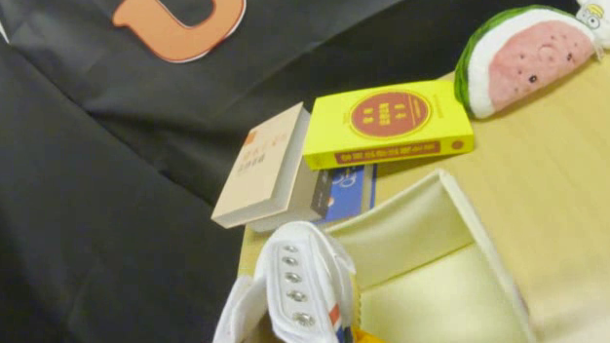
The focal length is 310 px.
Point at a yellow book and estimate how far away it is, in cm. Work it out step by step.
Position in the image: (403, 121)
Edge pixels: (307, 133), (466, 114)
Size in the image = sqrt((466 - 307)**2 + (133 - 114)**2) = 160 px
True size ~ 26.4 cm
Distance = focal length * true size / size in the image = 310 * 26.4 / 160 = 51.1 cm
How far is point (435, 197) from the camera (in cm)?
27.5
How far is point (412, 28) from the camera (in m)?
0.61
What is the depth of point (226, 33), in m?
0.59
